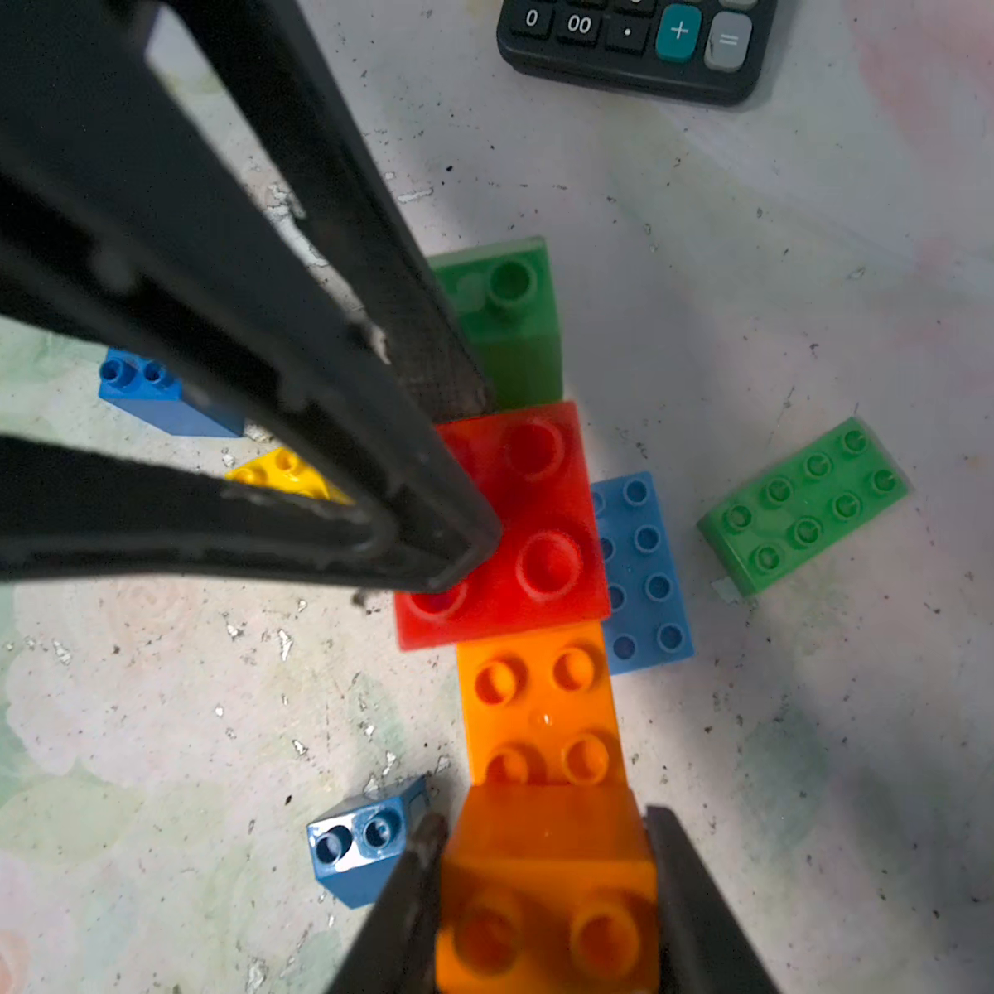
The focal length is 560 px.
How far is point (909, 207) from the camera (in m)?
0.246
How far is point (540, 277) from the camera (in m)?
0.099
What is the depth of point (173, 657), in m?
0.223
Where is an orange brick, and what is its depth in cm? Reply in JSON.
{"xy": [547, 880], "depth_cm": 7.6}
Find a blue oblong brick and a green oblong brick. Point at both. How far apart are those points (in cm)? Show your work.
Blue oblong brick: pixel (643, 569), depth ≈ 20.0 cm
Green oblong brick: pixel (804, 503), depth ≈ 20.1 cm
Gap across the image ≈ 6.2 cm
Depth gap = 20.1 - 20.0 = 0.1 cm
Straight-line distance = √(gap across the image² + depth gap²) = √(6.2² + 0.1²) = 6.2 cm
